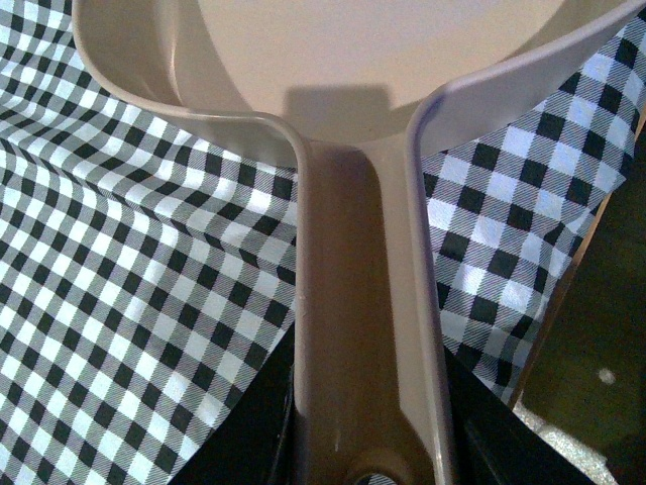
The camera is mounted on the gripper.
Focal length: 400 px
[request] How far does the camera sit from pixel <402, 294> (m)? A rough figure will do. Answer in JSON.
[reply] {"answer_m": 0.08}
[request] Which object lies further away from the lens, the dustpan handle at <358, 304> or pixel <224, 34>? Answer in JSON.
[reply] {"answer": "pixel <224, 34>"}
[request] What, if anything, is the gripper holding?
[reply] The gripper is holding a beige, scoop-shaped object by its handle.
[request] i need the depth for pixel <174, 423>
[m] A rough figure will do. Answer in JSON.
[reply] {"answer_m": 0.19}
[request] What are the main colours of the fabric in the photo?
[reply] The fabric is black and white.
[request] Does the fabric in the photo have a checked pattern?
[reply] Yes, the fabric has a checked pattern.
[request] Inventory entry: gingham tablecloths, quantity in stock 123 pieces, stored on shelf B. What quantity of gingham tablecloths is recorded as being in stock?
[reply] 123 pieces
